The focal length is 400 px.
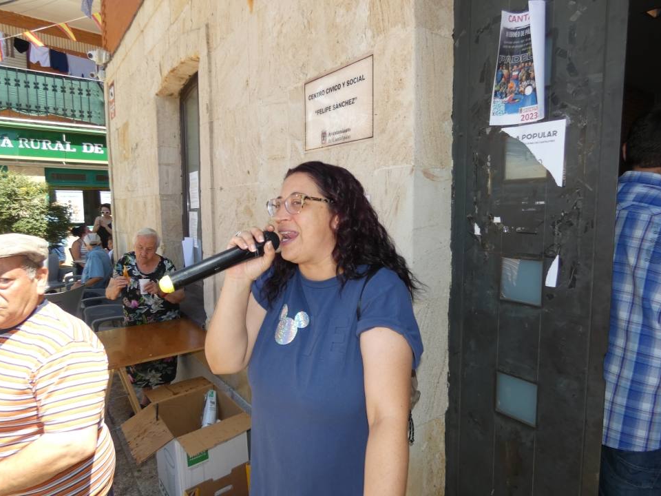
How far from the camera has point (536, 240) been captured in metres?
1.62

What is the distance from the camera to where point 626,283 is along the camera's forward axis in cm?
148

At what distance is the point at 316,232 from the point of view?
4.31 ft

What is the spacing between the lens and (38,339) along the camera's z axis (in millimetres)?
1454

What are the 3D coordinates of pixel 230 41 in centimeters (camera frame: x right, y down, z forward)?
(-78, -160, 313)

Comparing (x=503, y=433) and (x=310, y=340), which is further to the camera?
(x=503, y=433)

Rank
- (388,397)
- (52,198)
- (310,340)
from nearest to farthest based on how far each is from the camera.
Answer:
1. (388,397)
2. (310,340)
3. (52,198)

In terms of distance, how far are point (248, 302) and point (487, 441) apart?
1.31m

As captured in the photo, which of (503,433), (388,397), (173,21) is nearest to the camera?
(388,397)

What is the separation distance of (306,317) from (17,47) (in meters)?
15.5

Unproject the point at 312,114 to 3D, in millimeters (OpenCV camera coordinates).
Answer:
(-108, -788, 2375)

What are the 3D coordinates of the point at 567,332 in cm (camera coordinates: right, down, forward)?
(90, 32, 156)

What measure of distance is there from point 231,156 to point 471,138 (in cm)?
202

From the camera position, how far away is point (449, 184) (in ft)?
6.25

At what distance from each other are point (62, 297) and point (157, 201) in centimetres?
150

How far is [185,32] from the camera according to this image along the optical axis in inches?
151

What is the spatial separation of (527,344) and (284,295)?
1.05m

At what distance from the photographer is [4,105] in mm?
10607

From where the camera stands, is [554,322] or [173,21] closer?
[554,322]

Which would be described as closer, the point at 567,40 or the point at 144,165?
the point at 567,40

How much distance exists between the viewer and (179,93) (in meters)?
4.72

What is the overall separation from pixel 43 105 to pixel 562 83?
45.1 ft

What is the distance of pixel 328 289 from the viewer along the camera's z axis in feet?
4.25
